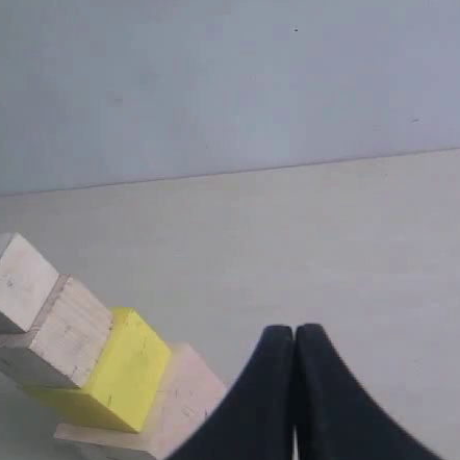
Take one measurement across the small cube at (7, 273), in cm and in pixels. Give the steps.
True span ≈ 5.3 cm
Endpoints: (7, 234), (7, 333)
Span in the image = 333 - 234 = 99 px
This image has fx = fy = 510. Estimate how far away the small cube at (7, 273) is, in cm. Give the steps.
Distance = focal length × true span / span in the image = 510 × 5.3 / 99 = 27.3 cm
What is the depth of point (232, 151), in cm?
63.2
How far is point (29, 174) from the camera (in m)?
0.752
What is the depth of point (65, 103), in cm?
63.2
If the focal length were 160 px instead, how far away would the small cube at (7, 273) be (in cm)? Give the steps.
Distance = focal length × true span / span in the image = 160 × 5.3 / 99 = 8.6 cm
